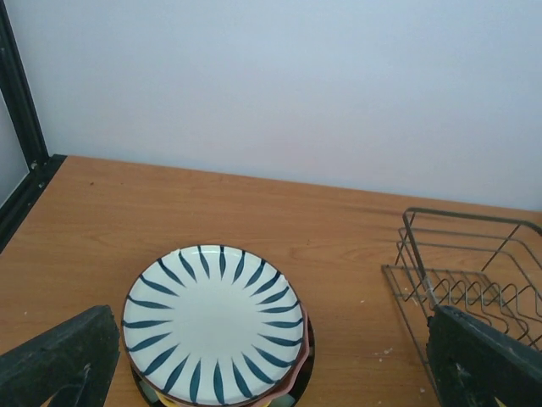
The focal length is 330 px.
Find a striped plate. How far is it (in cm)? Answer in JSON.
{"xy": [213, 315], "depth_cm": 38.1}
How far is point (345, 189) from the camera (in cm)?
72.9
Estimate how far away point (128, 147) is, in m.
0.641
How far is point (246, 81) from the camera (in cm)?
57.0
